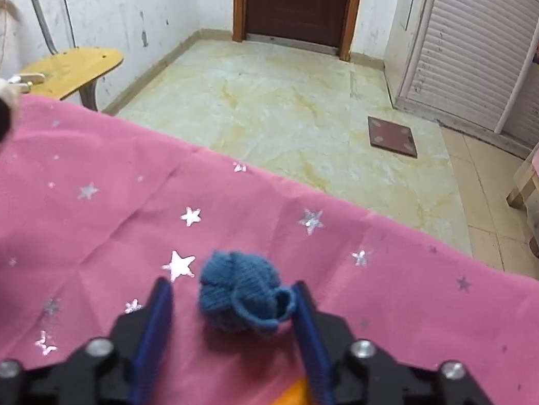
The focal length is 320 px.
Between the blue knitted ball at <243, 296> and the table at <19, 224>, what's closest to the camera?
The blue knitted ball.
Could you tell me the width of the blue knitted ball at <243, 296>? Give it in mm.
Roughly 35 mm.
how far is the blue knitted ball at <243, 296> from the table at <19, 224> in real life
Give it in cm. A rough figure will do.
Roughly 14 cm.
